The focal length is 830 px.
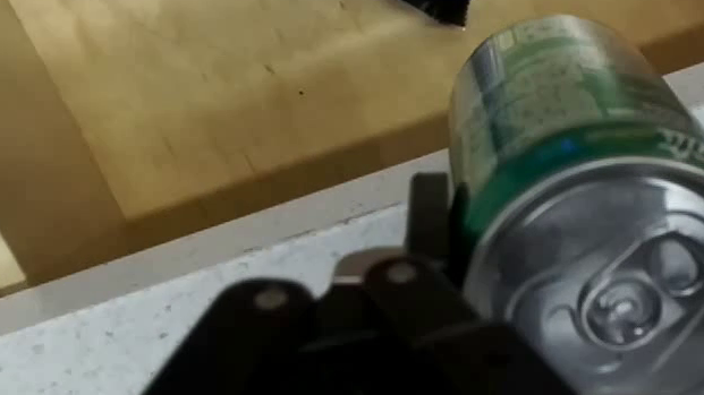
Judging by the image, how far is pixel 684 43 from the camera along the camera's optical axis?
0.377 m

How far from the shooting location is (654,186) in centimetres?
13.1

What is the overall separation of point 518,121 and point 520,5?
0.241 m

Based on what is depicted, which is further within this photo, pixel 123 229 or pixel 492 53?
pixel 123 229

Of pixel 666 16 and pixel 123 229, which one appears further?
pixel 123 229

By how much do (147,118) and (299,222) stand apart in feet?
0.581

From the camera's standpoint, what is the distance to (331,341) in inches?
4.69

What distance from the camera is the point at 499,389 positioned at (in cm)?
9.2

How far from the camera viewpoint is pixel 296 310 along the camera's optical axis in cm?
11.8

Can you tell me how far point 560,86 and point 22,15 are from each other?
31.8 centimetres

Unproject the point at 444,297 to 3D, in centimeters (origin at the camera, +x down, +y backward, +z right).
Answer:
(1.4, -11.8, 1.3)

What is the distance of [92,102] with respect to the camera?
16.41 inches

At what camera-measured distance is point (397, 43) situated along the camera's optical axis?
1.277 ft

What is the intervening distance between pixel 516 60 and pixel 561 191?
5.8cm

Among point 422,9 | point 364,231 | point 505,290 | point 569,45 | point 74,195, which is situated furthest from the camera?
point 74,195

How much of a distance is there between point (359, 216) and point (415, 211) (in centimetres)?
11.0

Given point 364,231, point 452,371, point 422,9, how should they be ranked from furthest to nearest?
1. point 422,9
2. point 364,231
3. point 452,371

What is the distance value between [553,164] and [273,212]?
15.7cm

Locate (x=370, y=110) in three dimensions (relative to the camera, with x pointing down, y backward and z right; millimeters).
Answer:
(-43, -404, 9)

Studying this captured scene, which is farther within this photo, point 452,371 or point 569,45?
point 569,45

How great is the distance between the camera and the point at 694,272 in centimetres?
13.4

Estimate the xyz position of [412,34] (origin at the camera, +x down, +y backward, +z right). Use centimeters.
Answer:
(-7.7, -38.7, 2.8)

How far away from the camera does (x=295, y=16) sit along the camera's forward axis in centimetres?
38.9
